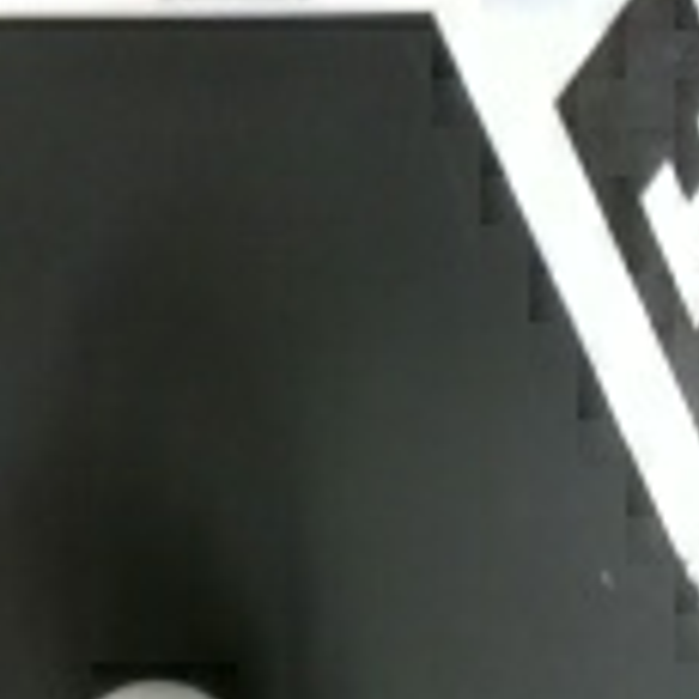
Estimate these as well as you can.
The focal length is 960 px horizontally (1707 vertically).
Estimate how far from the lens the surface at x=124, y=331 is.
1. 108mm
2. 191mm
2
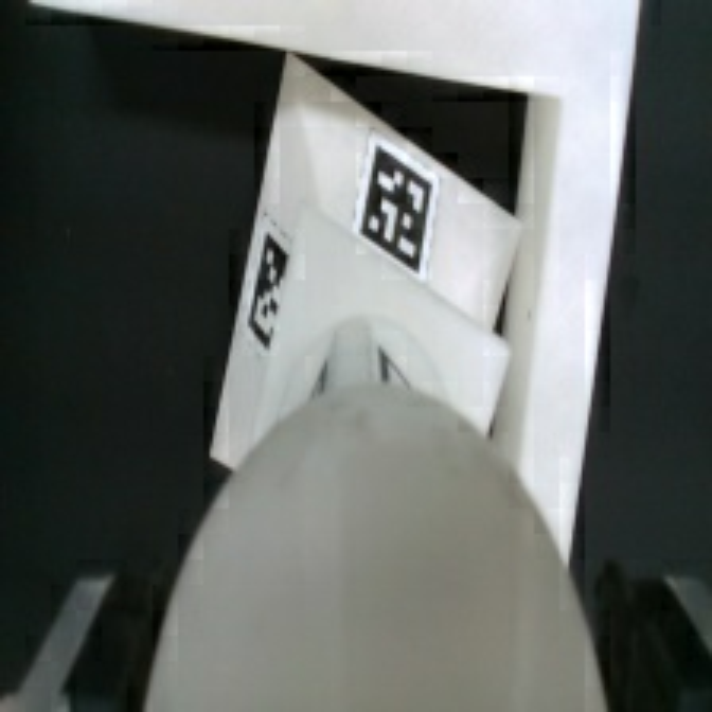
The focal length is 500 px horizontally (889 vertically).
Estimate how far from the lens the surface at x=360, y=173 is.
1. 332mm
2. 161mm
2
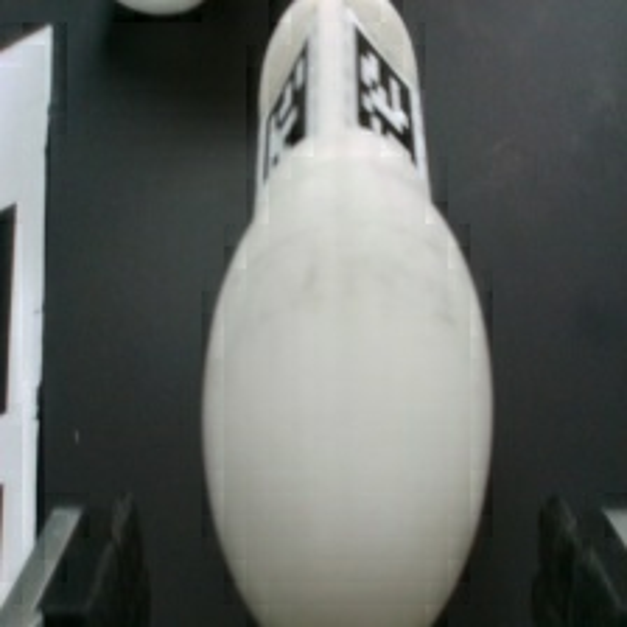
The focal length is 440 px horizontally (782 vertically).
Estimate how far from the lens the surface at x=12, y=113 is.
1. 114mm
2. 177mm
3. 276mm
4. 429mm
2
